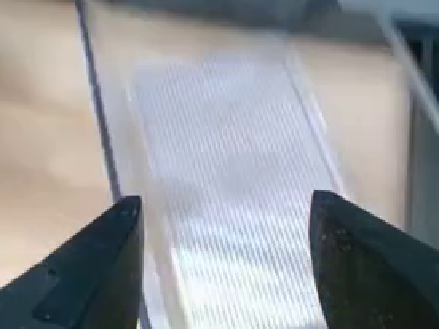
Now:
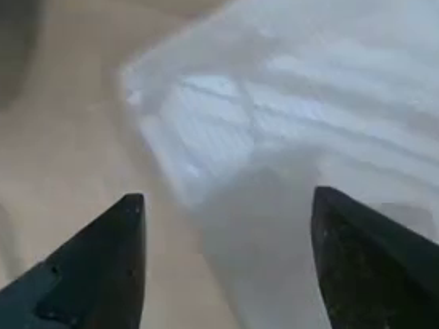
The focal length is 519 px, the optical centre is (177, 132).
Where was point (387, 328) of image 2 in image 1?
on the gripper
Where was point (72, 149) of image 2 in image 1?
out of view
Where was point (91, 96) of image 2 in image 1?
out of view
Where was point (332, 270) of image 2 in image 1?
on the gripper
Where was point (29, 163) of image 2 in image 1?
out of view
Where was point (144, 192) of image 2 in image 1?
out of view
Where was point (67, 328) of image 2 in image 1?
on the gripper
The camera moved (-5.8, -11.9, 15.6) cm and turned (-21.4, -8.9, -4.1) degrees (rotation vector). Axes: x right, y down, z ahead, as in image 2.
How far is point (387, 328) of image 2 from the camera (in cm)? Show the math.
Same point in image 1: it moves with the camera, so can't triangulate
Estimated depth ≈ 7.4 cm
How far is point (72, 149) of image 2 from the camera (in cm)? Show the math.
Same point in image 1: out of view, so can't triangulate
Estimated depth ≈ 20.2 cm
